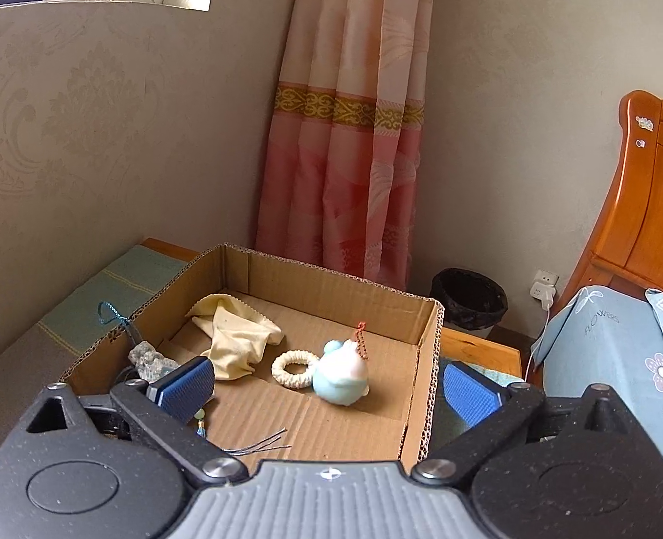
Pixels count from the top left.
Guess how far the point at (x=539, y=342) is from the lens. -> 100.0 centimetres
Quick check: how far is the point at (x=320, y=82) from the point at (x=100, y=63)? -> 47.9 centimetres
distance camera the point at (x=320, y=82) -> 70.1 centimetres
